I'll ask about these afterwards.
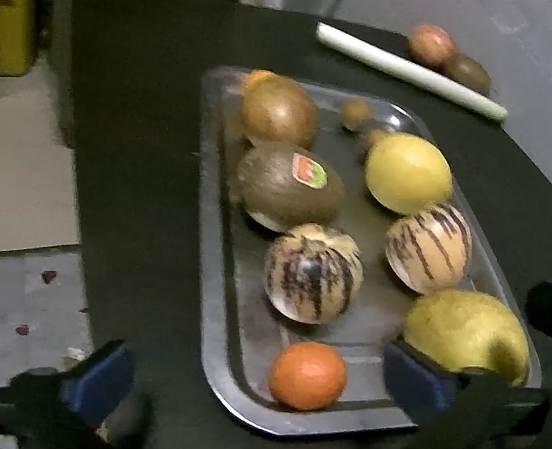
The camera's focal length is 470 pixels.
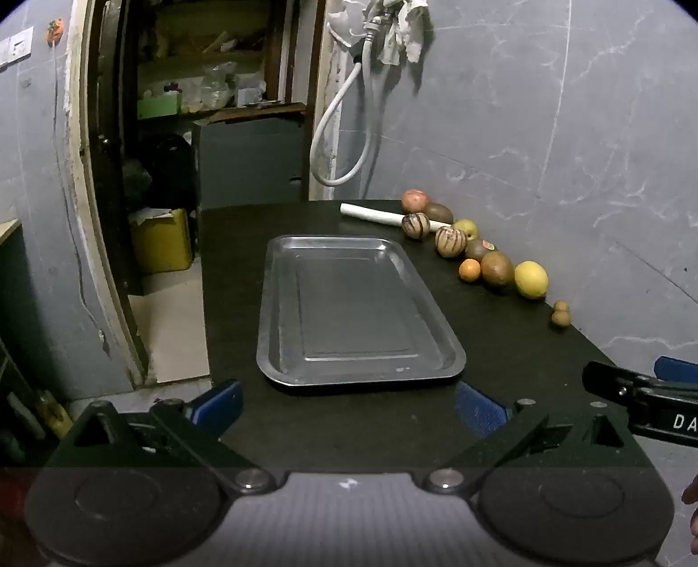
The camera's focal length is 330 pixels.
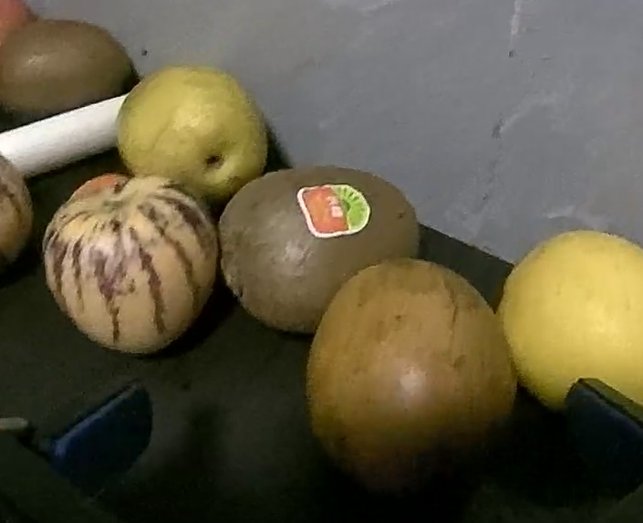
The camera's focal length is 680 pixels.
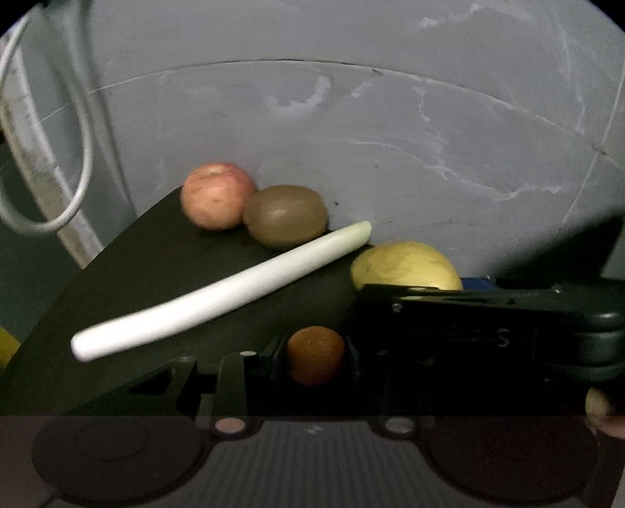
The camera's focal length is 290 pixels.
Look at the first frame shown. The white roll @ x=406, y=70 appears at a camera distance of 19.9 inches.
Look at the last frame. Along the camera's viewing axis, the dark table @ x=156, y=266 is 9.1 inches out.
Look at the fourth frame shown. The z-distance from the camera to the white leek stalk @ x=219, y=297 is 7.3 inches.
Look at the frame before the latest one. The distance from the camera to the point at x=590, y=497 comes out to 7.1 inches.
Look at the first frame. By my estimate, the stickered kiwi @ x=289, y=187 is 10.1 inches from the camera.
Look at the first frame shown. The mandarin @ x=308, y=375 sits 7.5 inches from the camera.
